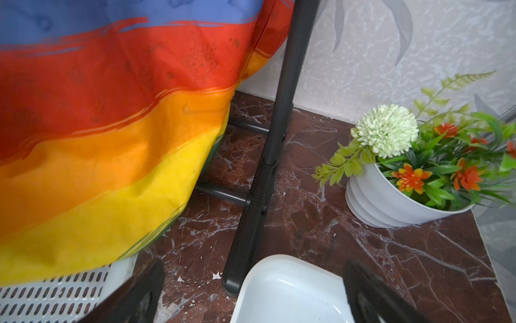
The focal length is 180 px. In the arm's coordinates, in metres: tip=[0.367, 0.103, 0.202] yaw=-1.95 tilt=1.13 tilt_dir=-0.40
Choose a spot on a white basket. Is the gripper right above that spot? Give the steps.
White basket: at (58, 299)
Spot straight below the gripper: (247, 291)
Gap right in the picture ≈ -0.236 m
Gap up in the picture ≈ -0.008 m
Picture right, in the arm's axes = (cos(yaw), sin(yaw)) = (cos(-1.95), sin(-1.95)) = (-0.370, -0.929)
Picture up, in the arm's axes = (-sin(yaw), cos(yaw)) = (0.929, -0.370)
Move = gap right * picture right + gap up * picture up = -0.236 * (-0.370, -0.929) + (-0.008) * (0.929, -0.370) = (0.080, 0.222) m
New position = tip + move = (0.367, 0.103) + (0.080, 0.222) = (0.447, 0.325) m
Length of the move = sqrt(0.080^2 + 0.222^2) = 0.236 m
Lined up (within 0.02 m)? 0.236 >= 0.02, so no
